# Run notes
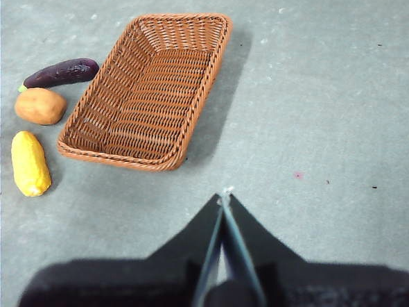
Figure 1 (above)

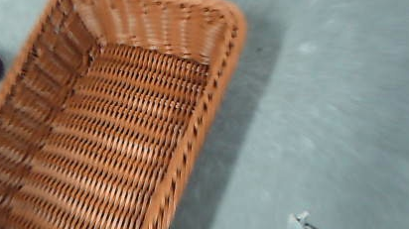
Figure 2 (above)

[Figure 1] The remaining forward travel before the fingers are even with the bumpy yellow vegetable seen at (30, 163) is 12 inches.
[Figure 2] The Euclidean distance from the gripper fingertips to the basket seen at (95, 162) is 11 inches.
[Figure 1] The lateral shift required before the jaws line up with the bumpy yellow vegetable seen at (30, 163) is 11 inches left.
